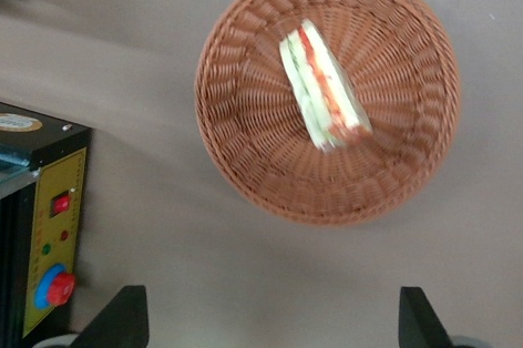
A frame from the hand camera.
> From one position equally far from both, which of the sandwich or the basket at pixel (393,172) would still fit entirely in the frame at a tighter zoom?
The sandwich
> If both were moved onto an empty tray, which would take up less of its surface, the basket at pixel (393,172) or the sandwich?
The sandwich
